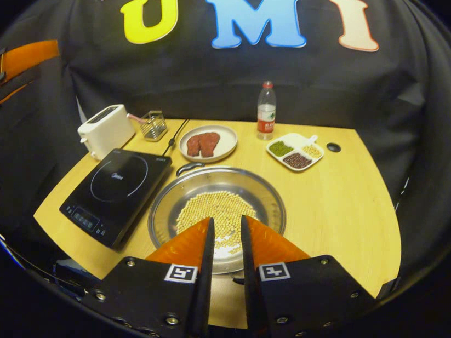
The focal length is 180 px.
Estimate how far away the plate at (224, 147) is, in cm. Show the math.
True span ≈ 21.1 cm
Edges: (178, 144), (236, 144)
Span in the image = 236 - 178 = 58 px
Depth = focal length × true span / span in the image = 180 × 21.1 / 58 = 65.5 cm
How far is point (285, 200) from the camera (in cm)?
39.6
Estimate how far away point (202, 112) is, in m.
0.773
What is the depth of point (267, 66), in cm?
58.0
